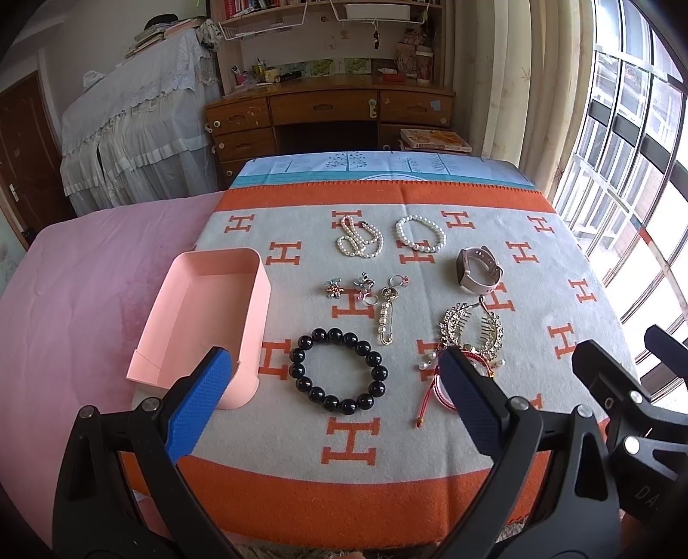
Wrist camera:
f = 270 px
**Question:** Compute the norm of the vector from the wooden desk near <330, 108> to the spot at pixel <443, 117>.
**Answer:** Roughly 51.3 cm.

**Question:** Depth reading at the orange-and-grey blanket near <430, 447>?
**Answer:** Roughly 18.2 cm.

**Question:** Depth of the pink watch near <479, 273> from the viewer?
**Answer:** Roughly 30.5 cm.

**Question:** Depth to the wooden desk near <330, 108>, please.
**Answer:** Roughly 101.9 cm.

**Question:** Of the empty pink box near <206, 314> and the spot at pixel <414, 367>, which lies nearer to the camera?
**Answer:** The spot at pixel <414, 367>.

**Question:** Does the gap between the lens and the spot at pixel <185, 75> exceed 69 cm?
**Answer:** Yes.

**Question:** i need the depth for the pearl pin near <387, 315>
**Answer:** Roughly 27.7 cm.

